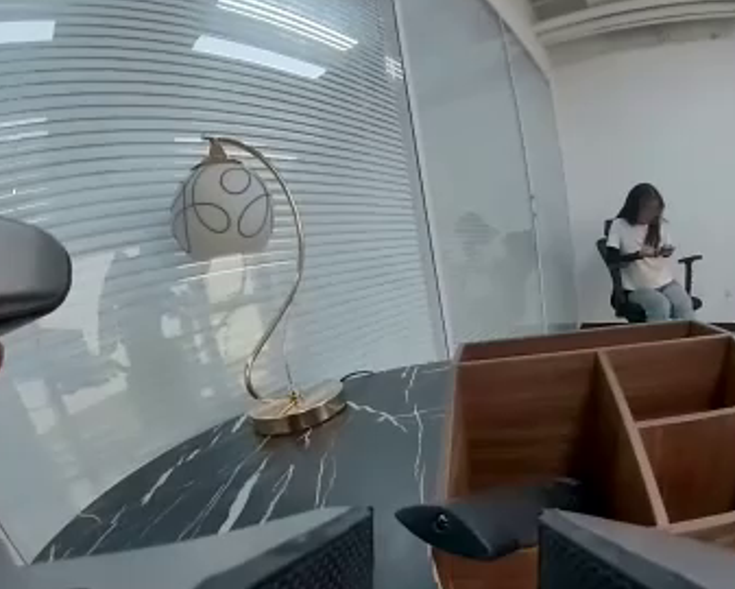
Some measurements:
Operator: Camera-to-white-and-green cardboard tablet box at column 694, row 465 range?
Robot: White-and-green cardboard tablet box not visible.
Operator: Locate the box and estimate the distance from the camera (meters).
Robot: column 716, row 376, 0.131 metres
